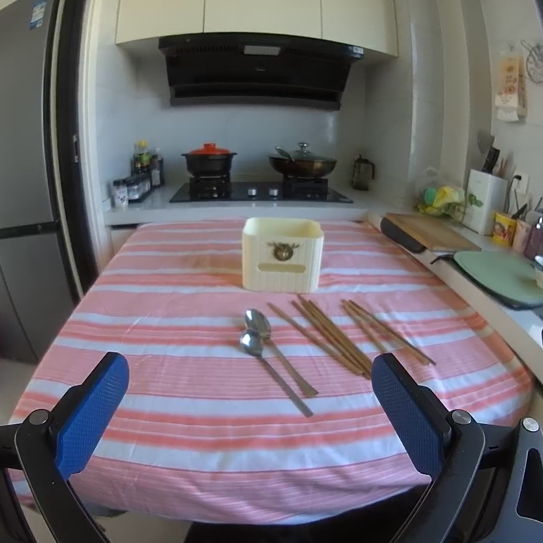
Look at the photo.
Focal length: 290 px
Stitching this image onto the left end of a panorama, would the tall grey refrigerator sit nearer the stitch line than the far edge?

no

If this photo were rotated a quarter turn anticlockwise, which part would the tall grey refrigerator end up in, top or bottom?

bottom

